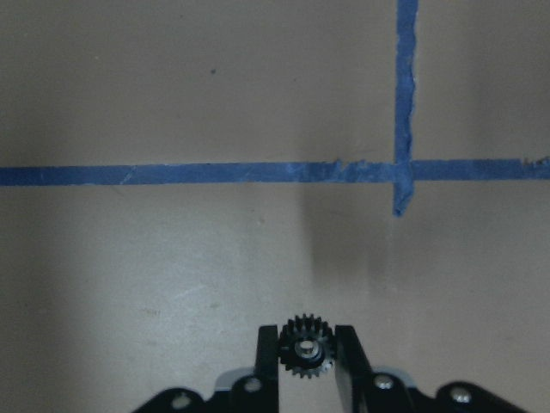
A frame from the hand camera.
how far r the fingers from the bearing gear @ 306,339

From the fingertips, the distance to the bearing gear @ 306,339 comes to 0.3 inches.

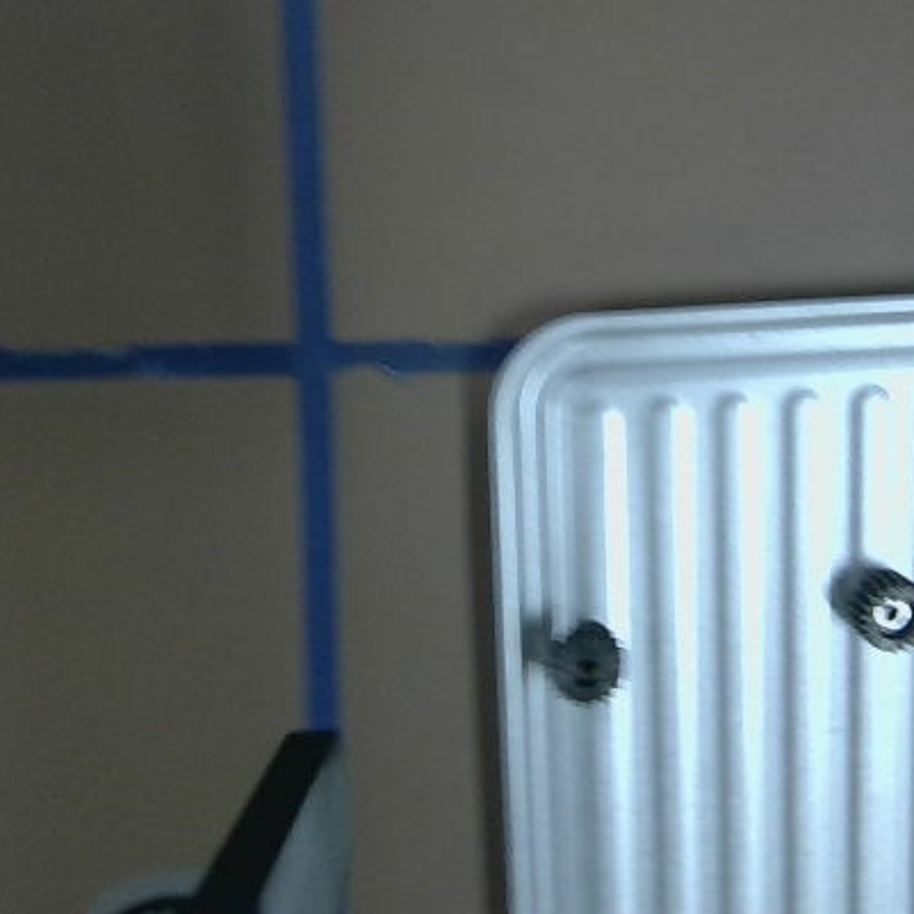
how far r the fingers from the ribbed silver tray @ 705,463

From the fingertips, the distance to the ribbed silver tray @ 705,463 comes to 6.2 inches.

